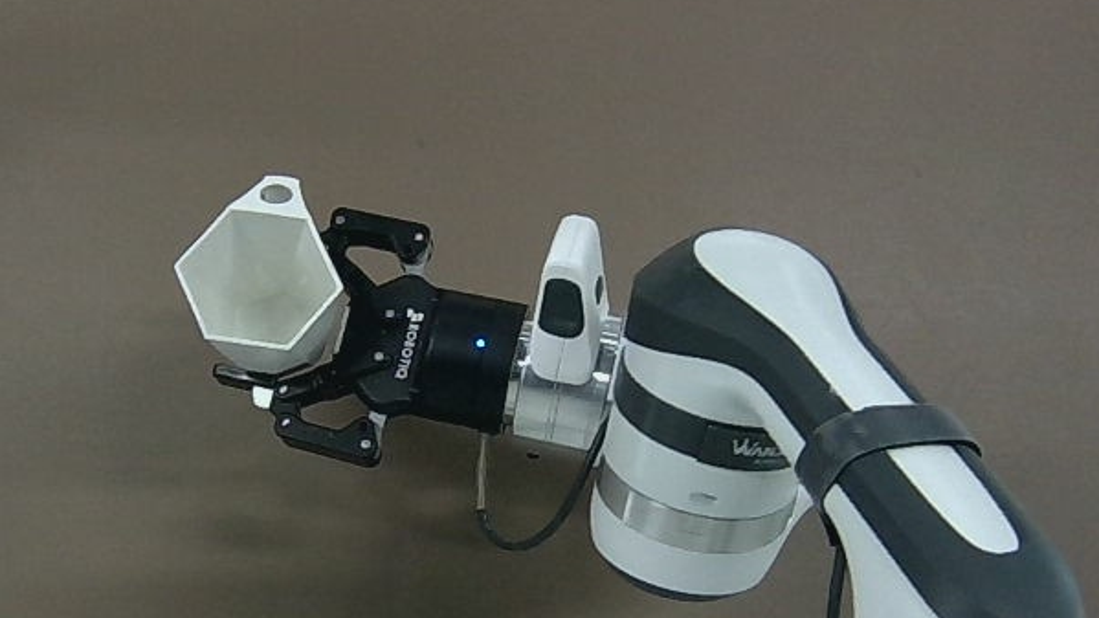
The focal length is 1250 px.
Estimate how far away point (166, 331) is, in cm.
85.7
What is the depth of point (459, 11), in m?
0.880
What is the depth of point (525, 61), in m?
0.880
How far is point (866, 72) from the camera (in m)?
0.879
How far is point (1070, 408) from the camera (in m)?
0.851
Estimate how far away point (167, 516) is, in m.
0.847
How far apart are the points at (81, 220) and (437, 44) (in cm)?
27.8
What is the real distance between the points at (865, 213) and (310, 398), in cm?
42.3
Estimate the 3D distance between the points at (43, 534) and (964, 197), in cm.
67.9
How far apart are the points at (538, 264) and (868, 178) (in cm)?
23.9
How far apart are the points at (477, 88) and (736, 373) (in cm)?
41.8
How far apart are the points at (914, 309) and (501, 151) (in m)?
0.304
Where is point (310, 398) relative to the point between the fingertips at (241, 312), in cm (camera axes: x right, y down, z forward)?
4.2, 5.2, -0.7
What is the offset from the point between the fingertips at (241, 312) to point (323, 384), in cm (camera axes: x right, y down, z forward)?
5.1, 4.4, -3.1
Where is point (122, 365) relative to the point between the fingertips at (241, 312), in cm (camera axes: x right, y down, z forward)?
-9.7, 2.3, 11.2
